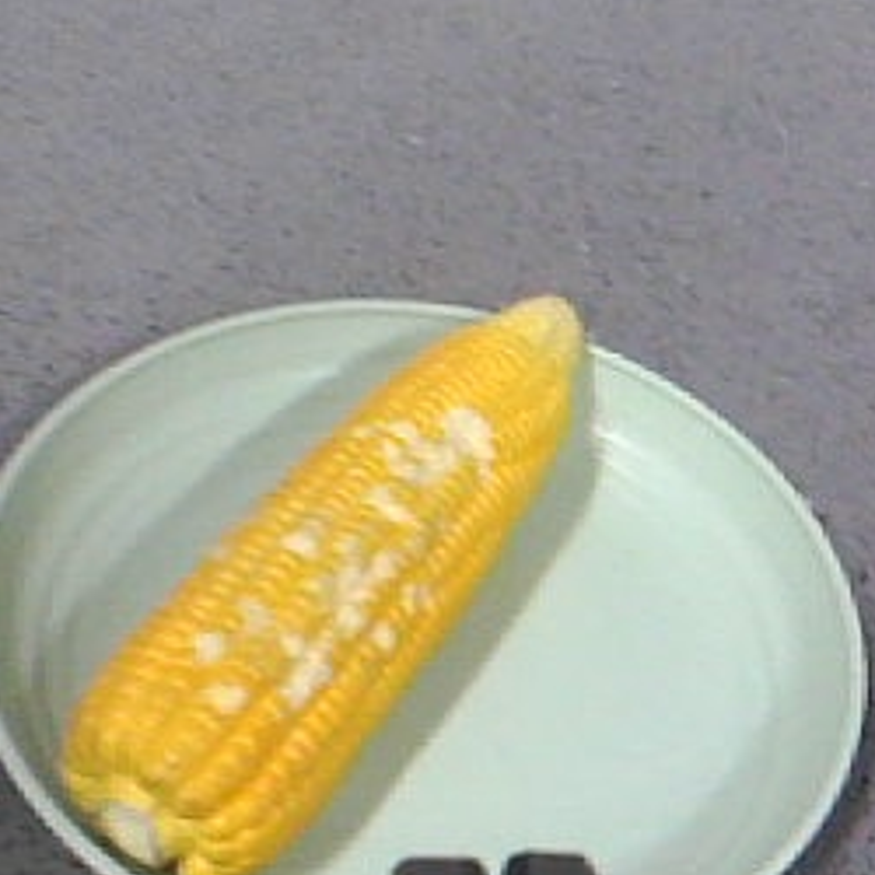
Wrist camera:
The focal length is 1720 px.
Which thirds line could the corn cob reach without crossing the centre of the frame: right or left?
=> left
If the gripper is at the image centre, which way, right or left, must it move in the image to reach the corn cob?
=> left
